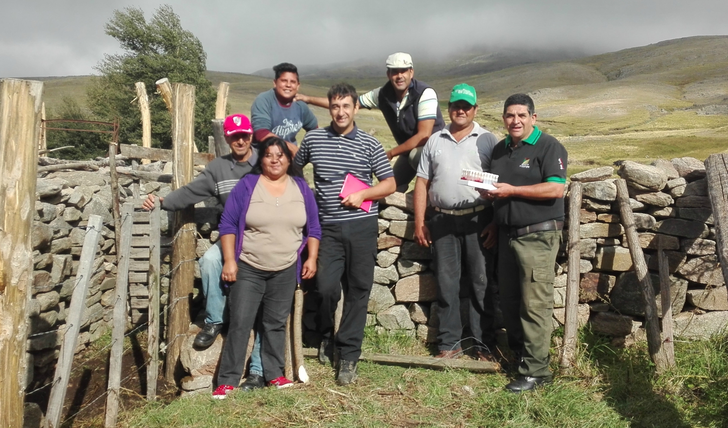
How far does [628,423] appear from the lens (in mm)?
4445

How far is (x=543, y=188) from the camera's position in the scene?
4594 mm

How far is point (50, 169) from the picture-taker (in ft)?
28.0

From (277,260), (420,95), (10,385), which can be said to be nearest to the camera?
(10,385)

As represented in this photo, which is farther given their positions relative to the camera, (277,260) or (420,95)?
(420,95)

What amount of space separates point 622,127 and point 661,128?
15.2 ft

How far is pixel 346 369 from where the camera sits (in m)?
5.12

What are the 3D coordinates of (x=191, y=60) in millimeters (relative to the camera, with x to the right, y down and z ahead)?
(-13482, -11945, 40625)

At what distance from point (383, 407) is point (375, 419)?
22 cm

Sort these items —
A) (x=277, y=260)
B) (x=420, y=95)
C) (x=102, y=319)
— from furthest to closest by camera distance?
(x=102, y=319) → (x=420, y=95) → (x=277, y=260)

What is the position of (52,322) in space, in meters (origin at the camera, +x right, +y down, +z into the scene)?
(-3.97, 1.39, 6.64)

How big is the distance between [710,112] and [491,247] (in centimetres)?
5158

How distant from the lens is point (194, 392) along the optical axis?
5.18 meters

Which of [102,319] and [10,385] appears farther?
[102,319]

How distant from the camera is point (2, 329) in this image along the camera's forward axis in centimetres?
367

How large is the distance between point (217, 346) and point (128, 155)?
470cm

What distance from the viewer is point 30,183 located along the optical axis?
3.68 meters

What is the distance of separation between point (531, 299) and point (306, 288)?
2339 millimetres

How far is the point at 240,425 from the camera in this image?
4.41 metres

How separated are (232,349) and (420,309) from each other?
7.57 feet

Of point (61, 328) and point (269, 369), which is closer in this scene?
point (269, 369)

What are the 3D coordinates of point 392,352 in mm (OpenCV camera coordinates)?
(323, 1554, 5867)

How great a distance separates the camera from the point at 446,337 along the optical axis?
18.1 ft
